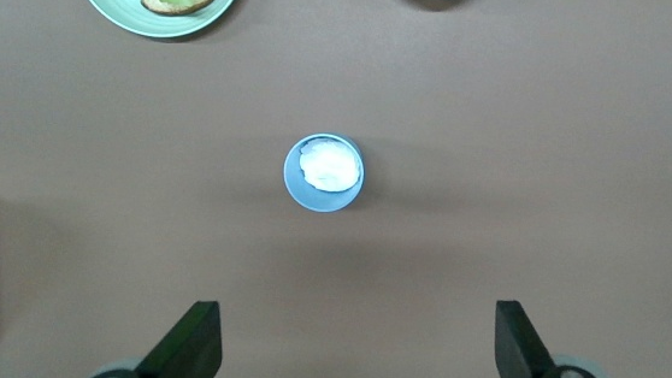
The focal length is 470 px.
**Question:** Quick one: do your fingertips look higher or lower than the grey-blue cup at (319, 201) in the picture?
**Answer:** lower

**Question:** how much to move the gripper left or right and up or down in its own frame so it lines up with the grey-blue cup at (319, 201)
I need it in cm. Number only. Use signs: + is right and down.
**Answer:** -7.0, 4.7

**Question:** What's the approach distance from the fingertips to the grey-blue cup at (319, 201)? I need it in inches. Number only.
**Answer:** 14.6

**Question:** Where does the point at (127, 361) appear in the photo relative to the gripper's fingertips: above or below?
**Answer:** below

